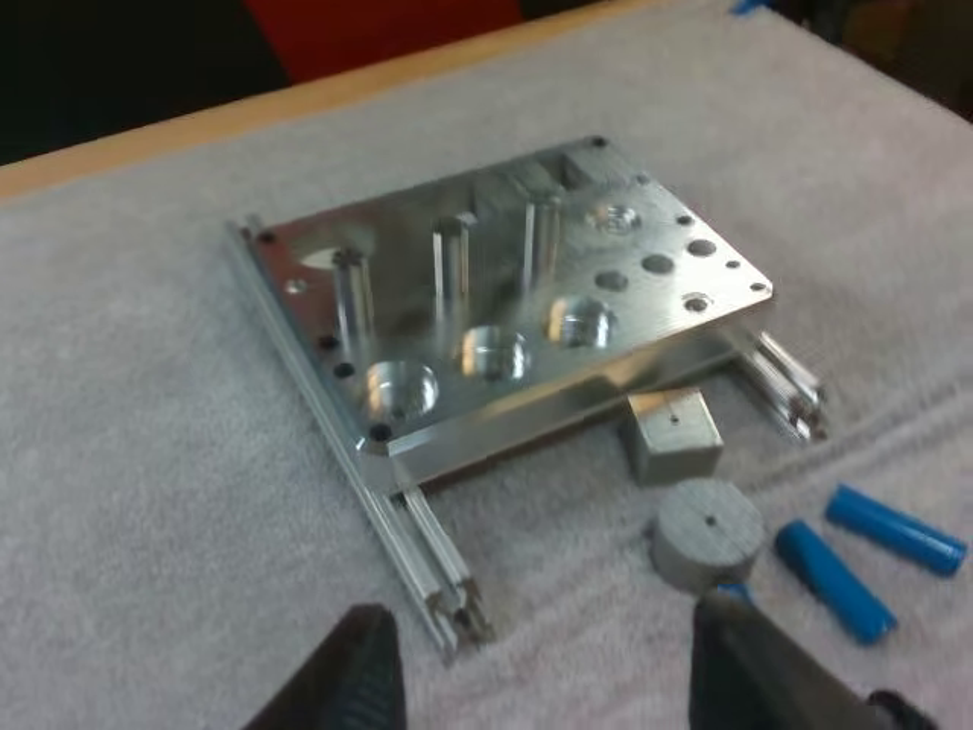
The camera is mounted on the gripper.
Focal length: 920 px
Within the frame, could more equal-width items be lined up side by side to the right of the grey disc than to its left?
No
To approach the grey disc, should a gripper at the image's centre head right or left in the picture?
Right
